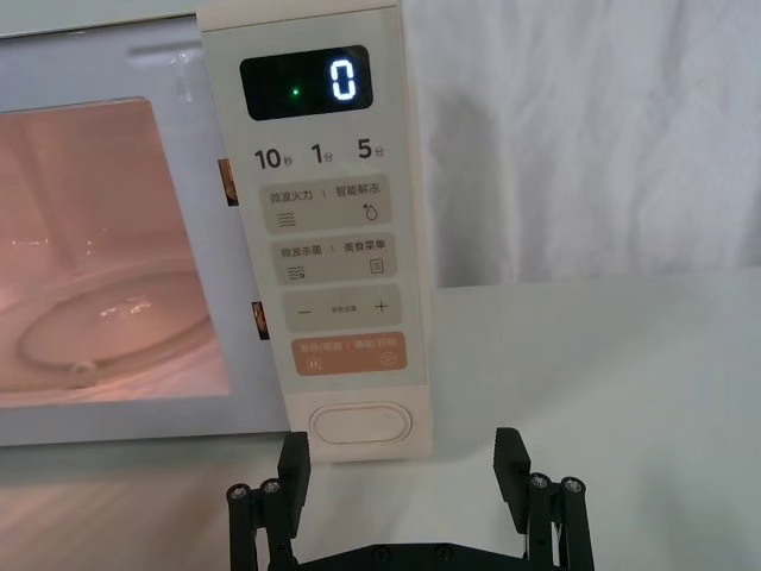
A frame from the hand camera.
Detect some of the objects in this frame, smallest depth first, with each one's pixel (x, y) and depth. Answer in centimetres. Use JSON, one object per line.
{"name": "white microwave oven", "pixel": [176, 259], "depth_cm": 51.9}
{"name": "white curtain", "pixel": [561, 138], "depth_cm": 51.9}

